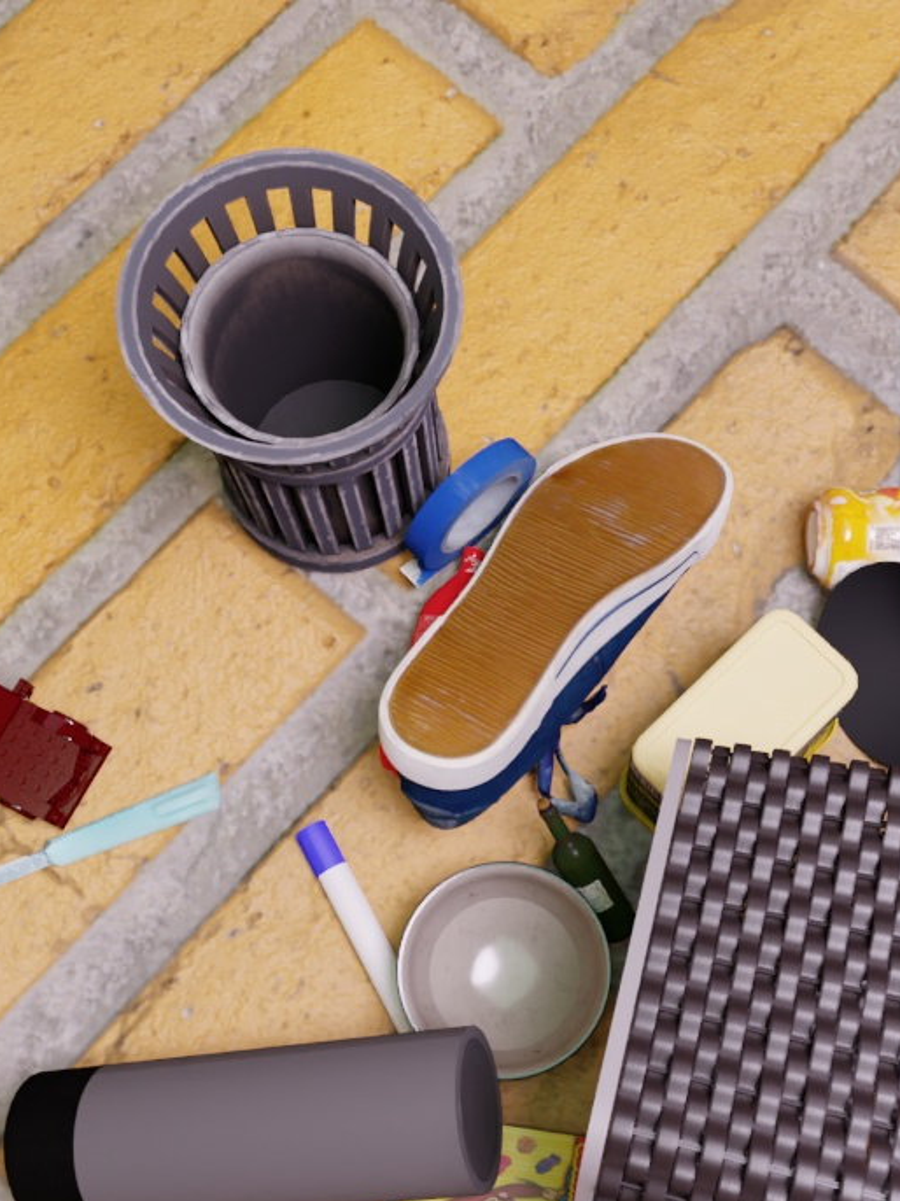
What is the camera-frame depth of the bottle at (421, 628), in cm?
94.0
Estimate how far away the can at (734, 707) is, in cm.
90.3
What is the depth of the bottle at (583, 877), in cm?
89.2
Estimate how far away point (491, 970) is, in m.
0.859
